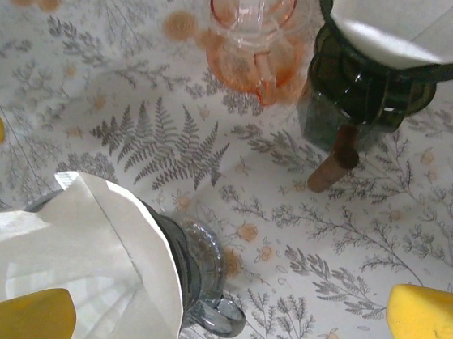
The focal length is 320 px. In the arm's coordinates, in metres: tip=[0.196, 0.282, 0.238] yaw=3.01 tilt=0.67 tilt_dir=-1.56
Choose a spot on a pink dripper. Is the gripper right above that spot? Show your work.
Pink dripper: at (253, 44)
Going straight down, the gripper lands at: (253, 268)
Error right in the picture ≈ 0.008 m
Error up in the picture ≈ 0.181 m
Picture right, in the arm's axes = (cos(yaw), sin(yaw)) = (cos(3.01), sin(3.01)) = (-0.991, 0.131)
Picture up, in the arm's axes = (-sin(yaw), cos(yaw)) = (-0.131, -0.991)
Move = error right × picture right + error up × picture up = 0.008 × (-0.991, 0.131) + 0.181 × (-0.131, -0.991) = (-0.032, -0.178) m
Target = tip + move = (0.196, 0.282) + (-0.032, -0.178) = (0.164, 0.104) m
Length of the move = √((-0.032)² + (-0.178)²) = 0.181 m
Lined up (within 0.02 m)? 0.181 ≥ 0.02, so no
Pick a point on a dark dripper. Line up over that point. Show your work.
Dark dripper: at (370, 93)
Going straight down, the gripper lands at: (253, 268)
Error right in the picture ≈ 0.080 m
Error up in the picture ≈ 0.109 m
Picture right, in the arm's axes = (cos(yaw), sin(yaw)) = (cos(3.01), sin(3.01)) = (-0.991, 0.131)
Picture up, in the arm's axes = (-sin(yaw), cos(yaw)) = (-0.131, -0.991)
Move = error right × picture right + error up × picture up = 0.080 × (-0.991, 0.131) + 0.109 × (-0.131, -0.991) = (-0.094, -0.098) m
Target = tip + move = (0.196, 0.282) + (-0.094, -0.098) = (0.102, 0.184) m
Length of the move = √((-0.094)² + (-0.098)²) = 0.136 m
Lined up to begin with (within 0.02 m)? 0.136 ≥ 0.02, so no
